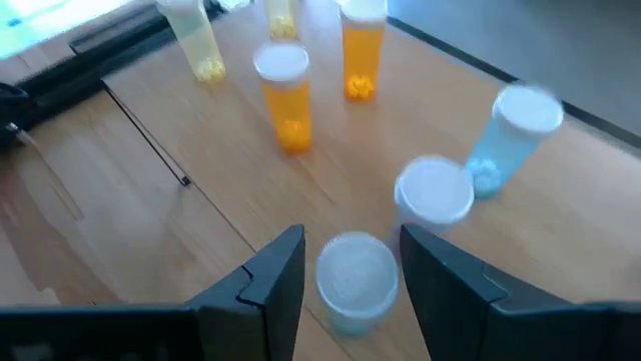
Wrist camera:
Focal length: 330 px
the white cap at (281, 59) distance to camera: 15.4 cm.
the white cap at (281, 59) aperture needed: 2.6 cm.
